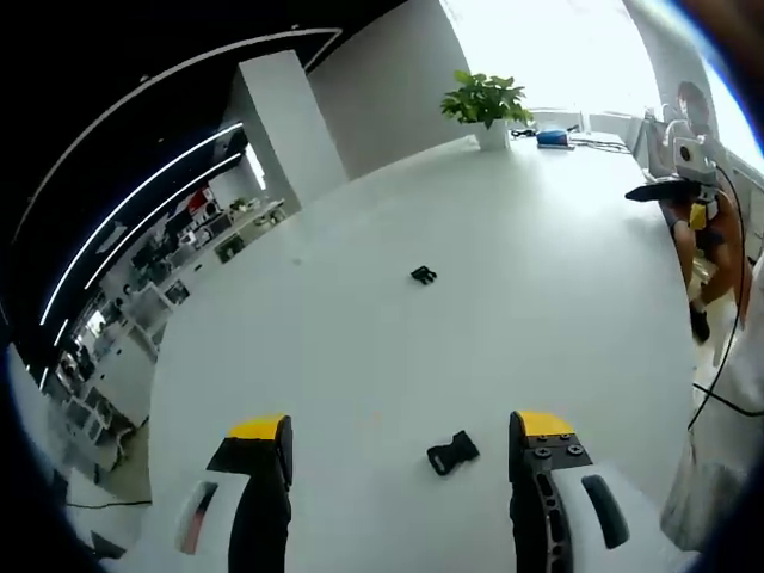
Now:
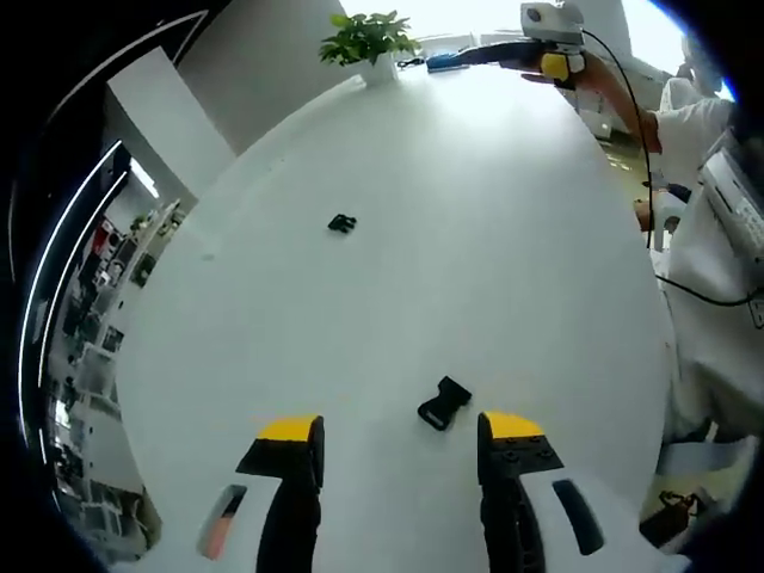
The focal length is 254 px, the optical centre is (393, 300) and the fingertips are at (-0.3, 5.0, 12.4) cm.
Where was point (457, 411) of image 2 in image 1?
[462, 463]
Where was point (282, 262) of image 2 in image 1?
[359, 291]
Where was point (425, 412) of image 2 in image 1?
[433, 455]
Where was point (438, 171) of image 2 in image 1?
[523, 248]
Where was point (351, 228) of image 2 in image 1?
[430, 281]
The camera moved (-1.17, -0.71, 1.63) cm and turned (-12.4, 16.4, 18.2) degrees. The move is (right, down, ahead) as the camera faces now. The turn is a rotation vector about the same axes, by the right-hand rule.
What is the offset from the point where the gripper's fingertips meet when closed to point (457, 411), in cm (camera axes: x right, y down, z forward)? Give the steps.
In image 1: (462, 463)
Lens distortion: too large to triangulate
Estimated depth ≈ 13.4 cm
Right of the camera ≈ 3.7 cm
Down from the camera ≈ 6.4 cm
From the fingertips = (right, down, depth) − fingertips = (3.7, 6.4, 13.4) − (-0.3, 5.0, 12.4) = (4.0, 1.4, 1.0) cm
Between the fingers? maybe
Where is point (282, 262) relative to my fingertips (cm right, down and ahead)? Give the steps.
In image 1: (359, 291)
Lens distortion: too large to triangulate
Estimated depth ≈ 25.9 cm
Right of the camera ≈ -12.3 cm
Down from the camera ≈ -4.2 cm
From the fingertips = (right, down, depth) − fingertips = (-12.3, -4.2, 25.9) − (-0.3, 5.0, 12.4) = (-12.0, -9.2, 13.5) cm
Between the fingers? no
